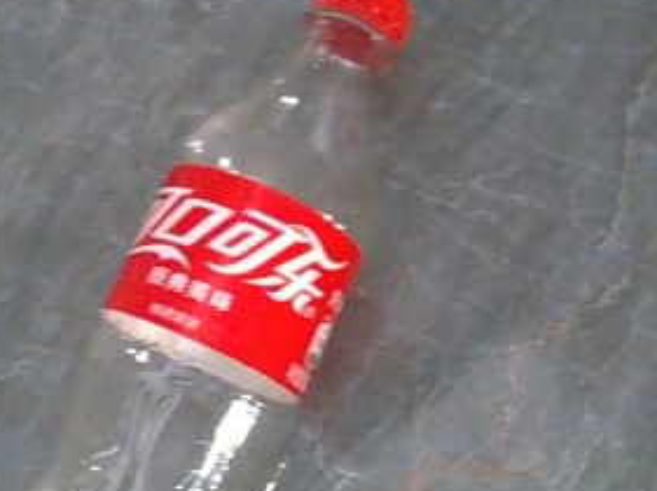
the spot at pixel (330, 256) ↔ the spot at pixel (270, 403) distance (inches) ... 1.7
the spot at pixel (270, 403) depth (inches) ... 9.5
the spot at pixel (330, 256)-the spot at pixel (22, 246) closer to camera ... spot at pixel (330, 256)
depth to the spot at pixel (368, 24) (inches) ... 10.9
